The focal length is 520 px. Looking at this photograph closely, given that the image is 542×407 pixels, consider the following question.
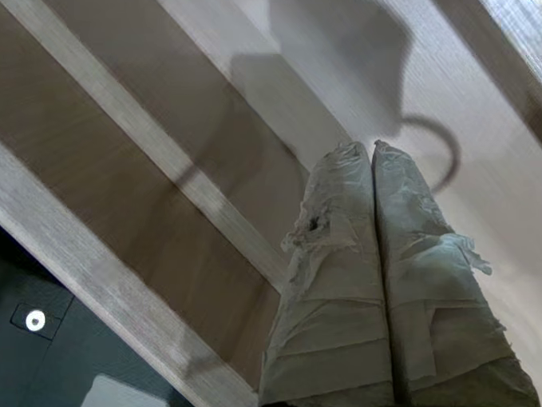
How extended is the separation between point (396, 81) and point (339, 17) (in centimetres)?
6.4

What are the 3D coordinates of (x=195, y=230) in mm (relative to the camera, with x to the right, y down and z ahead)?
(-40, 15, 287)

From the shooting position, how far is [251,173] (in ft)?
1.165

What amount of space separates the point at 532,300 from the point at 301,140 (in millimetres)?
237

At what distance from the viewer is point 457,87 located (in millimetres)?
376

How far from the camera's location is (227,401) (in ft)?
0.819

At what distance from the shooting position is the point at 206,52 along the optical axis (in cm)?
40.7

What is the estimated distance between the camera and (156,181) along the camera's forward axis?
28.5cm

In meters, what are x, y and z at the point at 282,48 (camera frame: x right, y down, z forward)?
(0.009, -0.120, 0.396)

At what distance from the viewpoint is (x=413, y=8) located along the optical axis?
1.197 feet

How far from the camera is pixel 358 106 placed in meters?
0.398

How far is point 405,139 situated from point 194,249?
0.668ft

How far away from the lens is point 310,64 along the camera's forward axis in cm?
39.5

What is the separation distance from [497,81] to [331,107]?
12.8 cm

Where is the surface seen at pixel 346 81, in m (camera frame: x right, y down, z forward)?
(0.059, -0.095, 0.394)

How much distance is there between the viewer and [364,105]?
397 millimetres

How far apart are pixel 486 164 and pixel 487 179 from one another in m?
0.013
